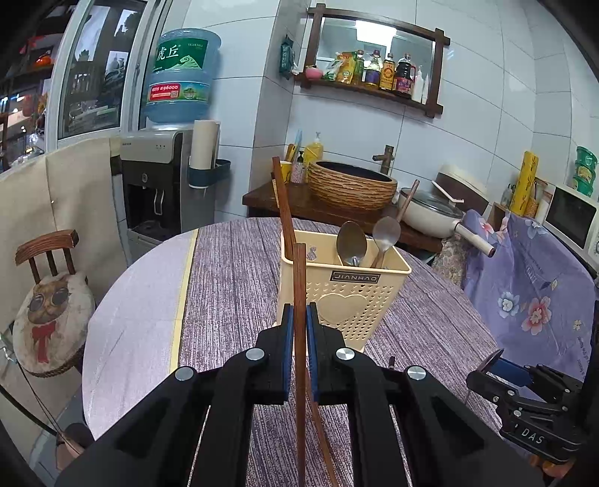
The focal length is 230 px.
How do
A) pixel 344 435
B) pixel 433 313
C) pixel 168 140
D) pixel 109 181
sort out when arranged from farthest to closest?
pixel 109 181, pixel 168 140, pixel 433 313, pixel 344 435

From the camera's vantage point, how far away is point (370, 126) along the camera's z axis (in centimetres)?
102.1

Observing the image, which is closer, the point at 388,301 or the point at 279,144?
the point at 388,301

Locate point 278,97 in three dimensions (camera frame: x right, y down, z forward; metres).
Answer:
(-0.098, -0.703, 0.877)

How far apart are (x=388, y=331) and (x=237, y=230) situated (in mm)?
432

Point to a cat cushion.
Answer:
[49,311]

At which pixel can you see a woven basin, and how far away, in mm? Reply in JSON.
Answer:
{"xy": [352, 187], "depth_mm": 778}

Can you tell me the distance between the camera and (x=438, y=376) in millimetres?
273

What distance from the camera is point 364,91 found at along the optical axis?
90.0 cm

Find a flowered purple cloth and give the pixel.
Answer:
(532, 285)

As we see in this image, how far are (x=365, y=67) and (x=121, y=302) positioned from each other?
4.172 ft

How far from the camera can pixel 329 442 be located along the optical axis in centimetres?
18.7

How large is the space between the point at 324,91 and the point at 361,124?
262mm

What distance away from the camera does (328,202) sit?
86.5 centimetres

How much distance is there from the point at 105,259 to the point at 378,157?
1.30 m

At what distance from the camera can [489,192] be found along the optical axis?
0.98 meters

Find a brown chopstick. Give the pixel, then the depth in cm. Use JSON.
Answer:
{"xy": [300, 285], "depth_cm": 11.5}

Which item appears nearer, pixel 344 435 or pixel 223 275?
pixel 344 435

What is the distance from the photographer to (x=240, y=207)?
0.96 metres

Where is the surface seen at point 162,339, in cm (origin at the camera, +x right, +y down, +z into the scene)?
(-19.4, 12.4, 26.5)

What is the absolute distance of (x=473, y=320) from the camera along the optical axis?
1.296ft

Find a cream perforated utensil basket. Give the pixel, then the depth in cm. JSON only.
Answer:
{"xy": [348, 300], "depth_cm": 24.2}
